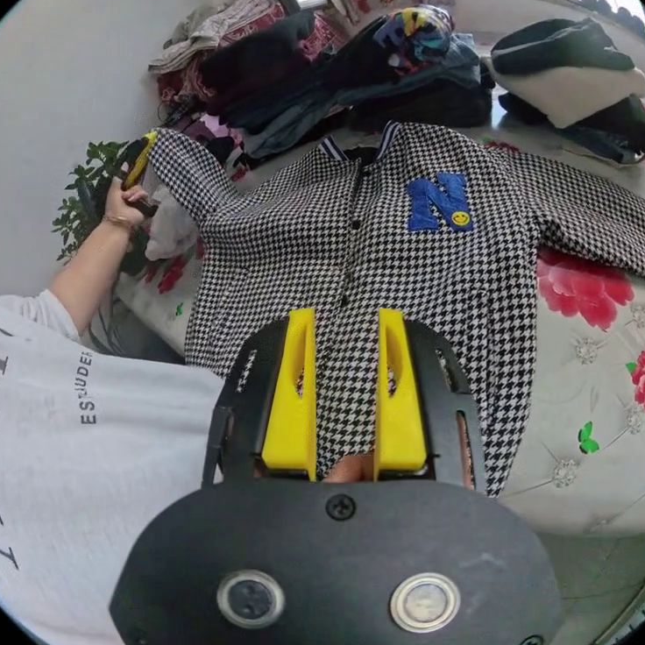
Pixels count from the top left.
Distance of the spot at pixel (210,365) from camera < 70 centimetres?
Yes.

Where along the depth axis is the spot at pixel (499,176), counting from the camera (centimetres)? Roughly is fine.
27

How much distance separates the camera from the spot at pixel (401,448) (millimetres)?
61

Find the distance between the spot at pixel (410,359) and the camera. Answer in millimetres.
87

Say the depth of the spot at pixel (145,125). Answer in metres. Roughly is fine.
0.74

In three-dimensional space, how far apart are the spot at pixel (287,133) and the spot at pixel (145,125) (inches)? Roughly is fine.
33

